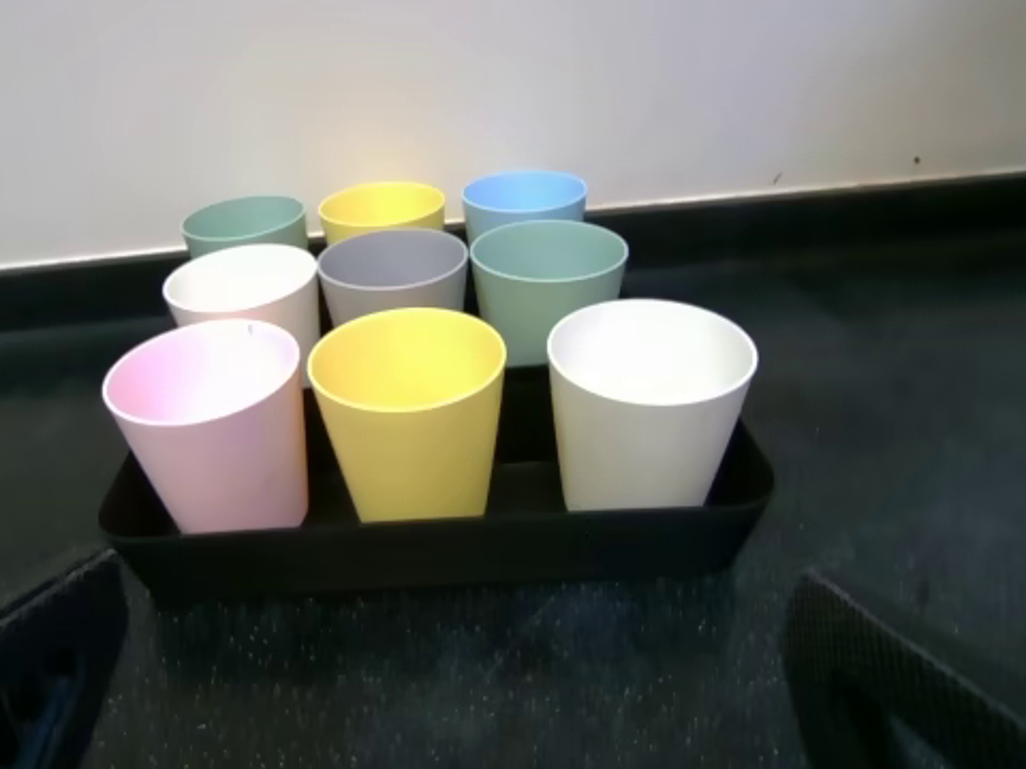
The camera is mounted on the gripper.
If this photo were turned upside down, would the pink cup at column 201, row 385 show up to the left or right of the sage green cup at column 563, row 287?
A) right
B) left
A) right
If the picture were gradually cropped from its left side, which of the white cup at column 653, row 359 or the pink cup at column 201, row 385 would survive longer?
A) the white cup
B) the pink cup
A) the white cup
